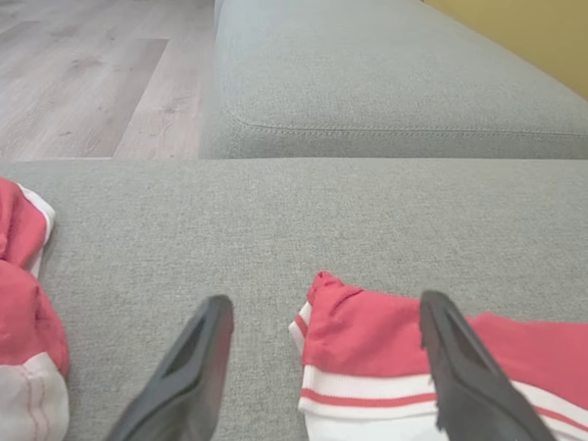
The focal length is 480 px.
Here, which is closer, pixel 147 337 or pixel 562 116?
pixel 147 337

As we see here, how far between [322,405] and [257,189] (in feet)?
0.675

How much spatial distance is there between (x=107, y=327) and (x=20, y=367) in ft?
0.229

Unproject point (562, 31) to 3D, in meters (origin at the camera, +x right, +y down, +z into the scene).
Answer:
(0.462, -0.326, 0.821)

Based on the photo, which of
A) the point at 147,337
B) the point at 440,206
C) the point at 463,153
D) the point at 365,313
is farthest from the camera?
the point at 463,153

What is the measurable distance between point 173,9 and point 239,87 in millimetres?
2516

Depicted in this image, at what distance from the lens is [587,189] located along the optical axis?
0.360m

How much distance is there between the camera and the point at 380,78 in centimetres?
64.4

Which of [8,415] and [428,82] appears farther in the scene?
[428,82]

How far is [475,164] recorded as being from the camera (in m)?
0.414

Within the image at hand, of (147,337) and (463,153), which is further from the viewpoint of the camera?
(463,153)

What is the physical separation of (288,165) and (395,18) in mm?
712

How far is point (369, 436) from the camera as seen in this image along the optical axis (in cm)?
16.2

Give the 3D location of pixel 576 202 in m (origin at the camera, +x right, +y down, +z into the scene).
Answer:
(0.207, -0.014, 0.338)

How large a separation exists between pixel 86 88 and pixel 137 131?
42.2 centimetres

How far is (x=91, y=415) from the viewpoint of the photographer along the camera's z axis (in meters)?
0.184

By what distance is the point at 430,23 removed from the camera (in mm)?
999

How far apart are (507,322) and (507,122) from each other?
46.5cm

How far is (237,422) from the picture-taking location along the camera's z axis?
0.595 feet

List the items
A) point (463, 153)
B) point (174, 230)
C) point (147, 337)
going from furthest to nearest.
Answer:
point (463, 153) > point (174, 230) > point (147, 337)

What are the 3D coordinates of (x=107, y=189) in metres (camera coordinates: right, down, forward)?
(-0.131, -0.021, 0.349)

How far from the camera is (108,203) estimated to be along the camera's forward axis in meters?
0.329

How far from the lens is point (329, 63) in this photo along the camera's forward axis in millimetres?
676
